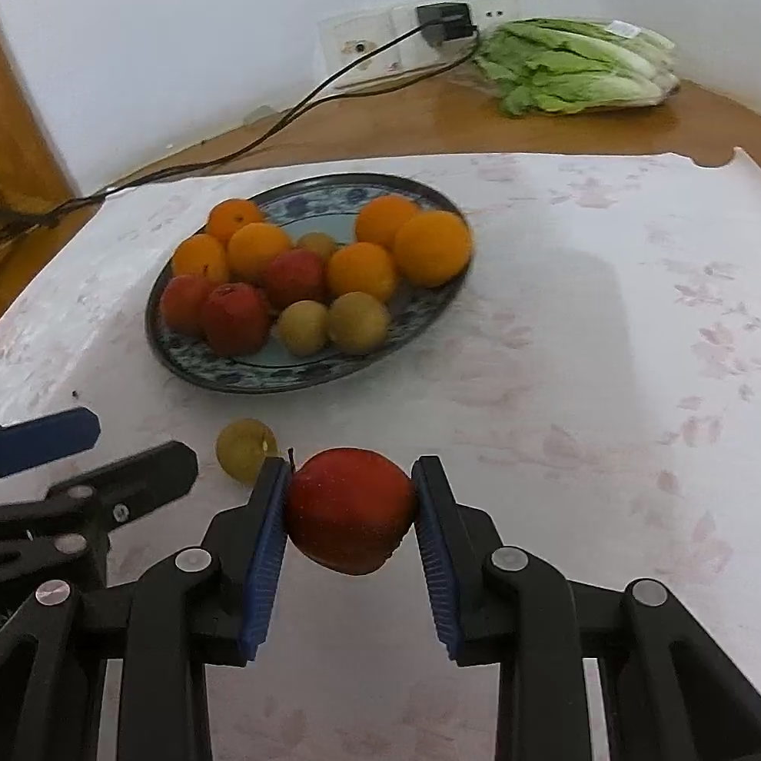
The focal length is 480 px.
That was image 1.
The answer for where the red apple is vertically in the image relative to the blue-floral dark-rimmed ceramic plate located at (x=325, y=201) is down.
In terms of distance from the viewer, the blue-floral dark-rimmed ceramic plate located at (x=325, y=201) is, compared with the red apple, farther.
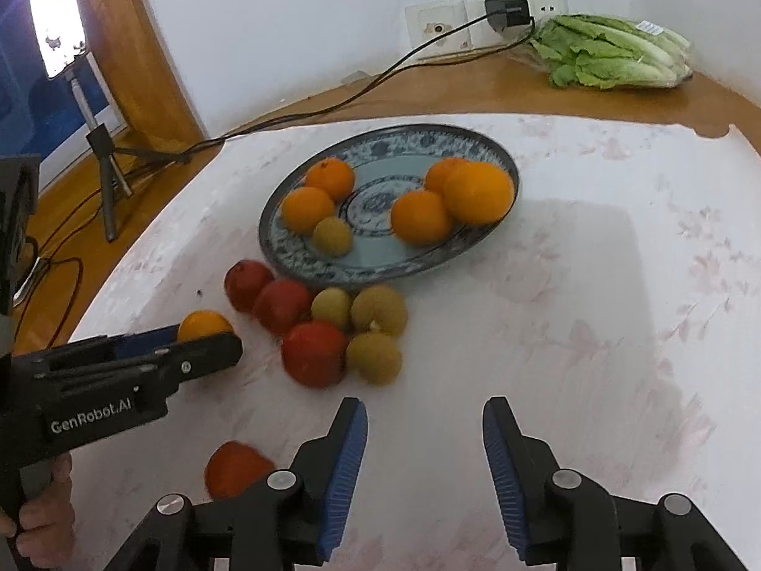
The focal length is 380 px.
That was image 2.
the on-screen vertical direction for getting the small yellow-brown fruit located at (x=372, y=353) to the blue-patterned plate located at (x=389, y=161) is up
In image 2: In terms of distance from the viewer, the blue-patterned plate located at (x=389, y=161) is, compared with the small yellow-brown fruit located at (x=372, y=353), farther.
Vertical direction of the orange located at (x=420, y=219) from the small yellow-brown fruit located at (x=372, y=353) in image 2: up
